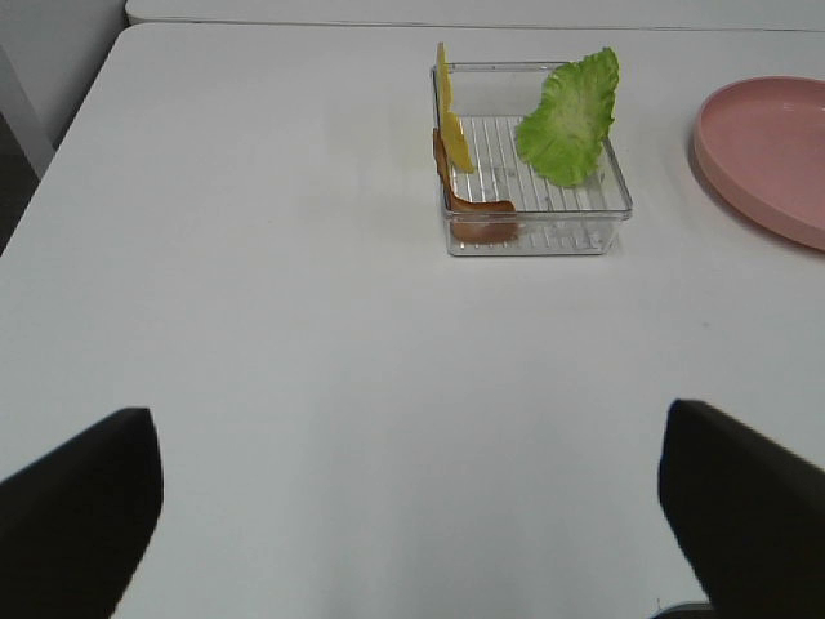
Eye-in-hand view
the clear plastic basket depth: 19.6 in
